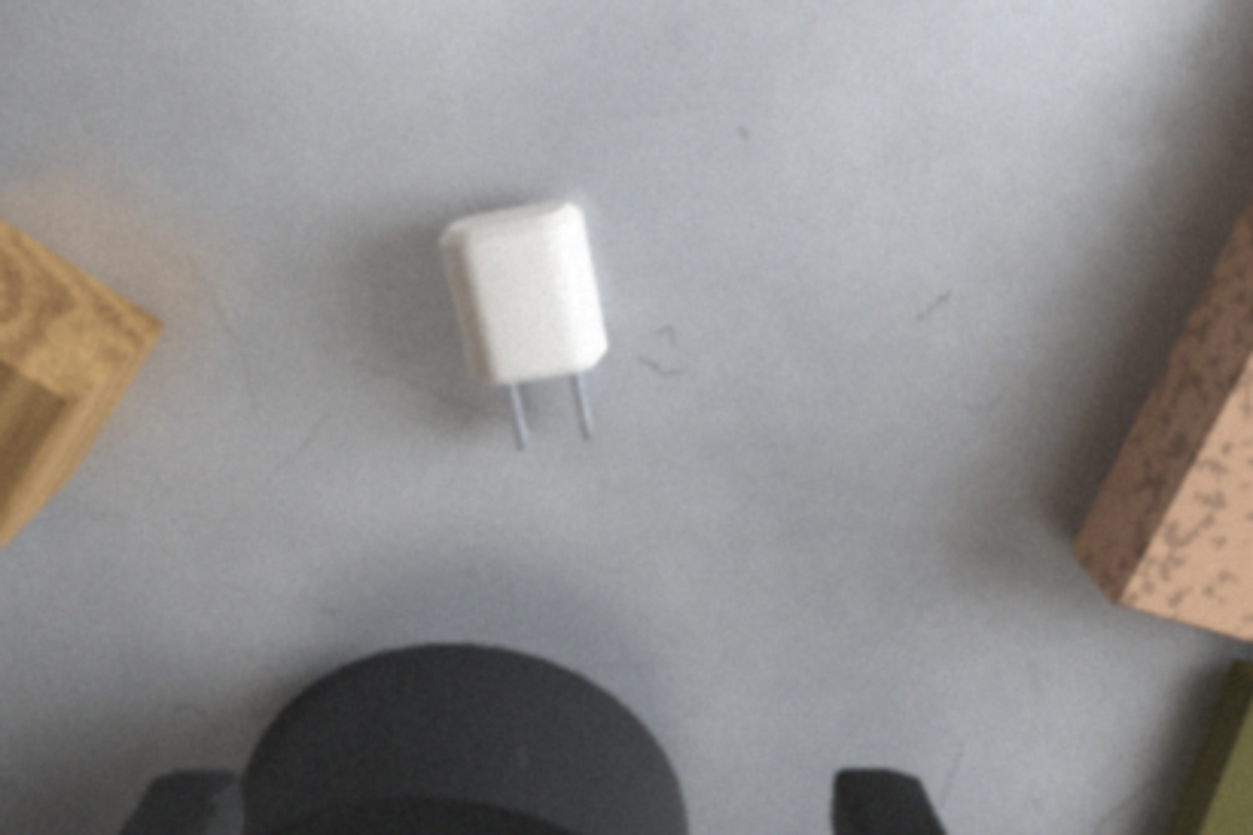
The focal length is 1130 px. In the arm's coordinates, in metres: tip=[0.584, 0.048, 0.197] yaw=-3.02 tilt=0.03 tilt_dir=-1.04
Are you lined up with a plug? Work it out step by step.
Plug: pixel (525, 300)
Where the gripper would land: (566, 362)
Error right in the image ~ -0.007 m
Error up in the image ~ 0.012 m
Image right, in the arm's axes = (cos(yaw), sin(yaw)) = (cos(-3.02), sin(-3.02)) = (-0.993, -0.121)
Image up, in the arm's axes = (-sin(yaw), cos(yaw)) = (0.121, -0.993)
Move = error right * image right + error up * image up = -0.007 * (-0.993, -0.121) + 0.012 * (0.121, -0.993) = (0.008, -0.011) m
New position = tip + move = (0.584, 0.048) + (0.008, -0.011) = (0.592, 0.037) m
Length of the move = sqrt(0.008**2 + (-0.011)**2) = 0.014 m
Lined up (within 0.02 m)? 0.014 < 0.02, so yes
